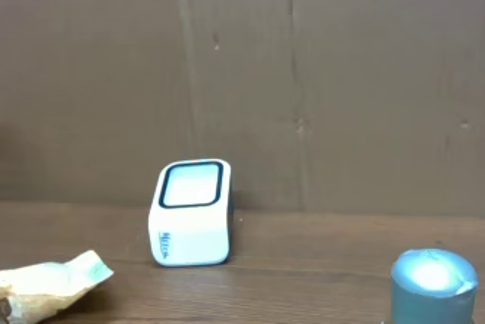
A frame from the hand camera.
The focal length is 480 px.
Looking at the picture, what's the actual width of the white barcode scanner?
9.2 cm

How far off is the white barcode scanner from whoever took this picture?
53.0 cm

